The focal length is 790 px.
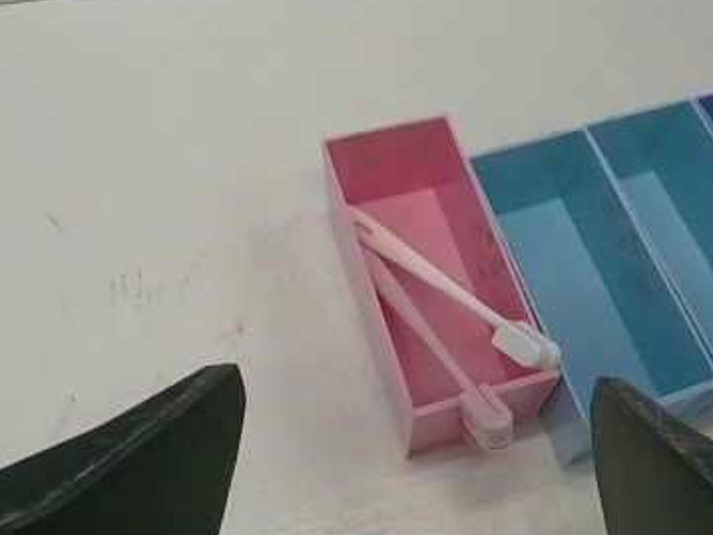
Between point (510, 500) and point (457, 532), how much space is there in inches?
1.33

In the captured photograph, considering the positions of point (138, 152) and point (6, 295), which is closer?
point (6, 295)

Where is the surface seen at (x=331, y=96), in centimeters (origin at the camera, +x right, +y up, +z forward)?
(-1.6, 11.6, 54.2)

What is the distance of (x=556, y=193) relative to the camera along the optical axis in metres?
0.490

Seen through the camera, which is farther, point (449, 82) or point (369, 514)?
point (449, 82)

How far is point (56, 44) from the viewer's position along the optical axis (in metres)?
0.561

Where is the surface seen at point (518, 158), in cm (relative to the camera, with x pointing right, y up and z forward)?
(9.4, 6.3, 44.6)

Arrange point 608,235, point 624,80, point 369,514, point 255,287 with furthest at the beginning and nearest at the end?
1. point 624,80
2. point 255,287
3. point 608,235
4. point 369,514

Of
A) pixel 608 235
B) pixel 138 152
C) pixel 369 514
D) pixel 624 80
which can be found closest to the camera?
pixel 369 514

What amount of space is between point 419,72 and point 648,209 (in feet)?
0.608

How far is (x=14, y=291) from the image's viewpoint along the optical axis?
0.470 m

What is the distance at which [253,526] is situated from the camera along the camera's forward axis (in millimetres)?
404

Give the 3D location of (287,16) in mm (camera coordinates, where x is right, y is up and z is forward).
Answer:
(-48, 180, 577)

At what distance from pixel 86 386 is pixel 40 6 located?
292 millimetres

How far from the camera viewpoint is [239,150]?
0.520 meters

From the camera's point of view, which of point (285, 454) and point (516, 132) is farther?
point (516, 132)

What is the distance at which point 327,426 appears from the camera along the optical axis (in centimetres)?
43.0

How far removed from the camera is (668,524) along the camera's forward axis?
0.305 ft

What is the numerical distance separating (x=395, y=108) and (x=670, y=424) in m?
0.450

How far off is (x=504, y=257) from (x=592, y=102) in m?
0.203

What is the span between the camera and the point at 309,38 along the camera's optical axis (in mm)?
567

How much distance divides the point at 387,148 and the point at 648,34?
0.259m

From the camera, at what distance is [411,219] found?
1.605 feet
